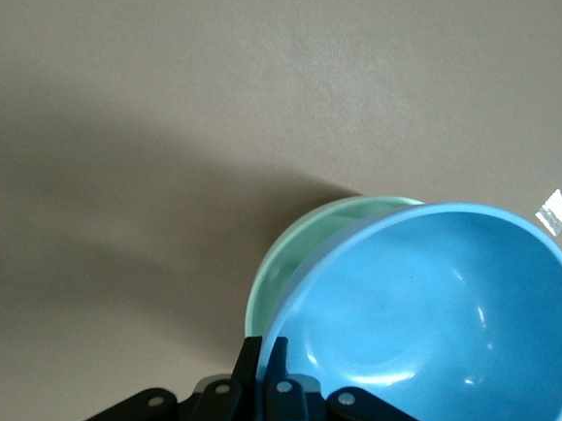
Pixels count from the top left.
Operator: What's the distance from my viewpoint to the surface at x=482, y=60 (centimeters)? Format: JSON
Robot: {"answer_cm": 23.0}
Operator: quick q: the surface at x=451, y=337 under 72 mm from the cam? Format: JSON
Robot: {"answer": false}
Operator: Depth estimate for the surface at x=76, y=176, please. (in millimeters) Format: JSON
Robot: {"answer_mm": 211}
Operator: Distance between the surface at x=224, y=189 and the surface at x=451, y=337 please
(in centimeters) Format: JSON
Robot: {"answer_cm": 14.5}
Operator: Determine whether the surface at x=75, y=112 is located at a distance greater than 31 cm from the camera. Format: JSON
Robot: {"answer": false}
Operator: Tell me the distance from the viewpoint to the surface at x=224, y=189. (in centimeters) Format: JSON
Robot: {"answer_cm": 22.6}
